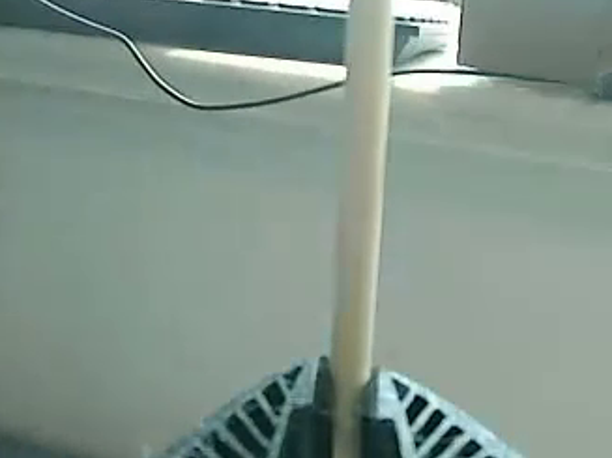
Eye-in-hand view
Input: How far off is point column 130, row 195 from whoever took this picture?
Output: around 49.9 cm
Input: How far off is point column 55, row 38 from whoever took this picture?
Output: around 45.3 cm
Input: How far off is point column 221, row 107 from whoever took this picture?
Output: around 38.9 cm
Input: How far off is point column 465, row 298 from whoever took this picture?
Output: around 41.4 cm
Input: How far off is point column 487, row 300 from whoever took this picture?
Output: around 40.9 cm
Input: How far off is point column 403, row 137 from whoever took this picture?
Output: around 38.0 cm
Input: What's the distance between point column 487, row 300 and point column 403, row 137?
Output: around 9.4 cm
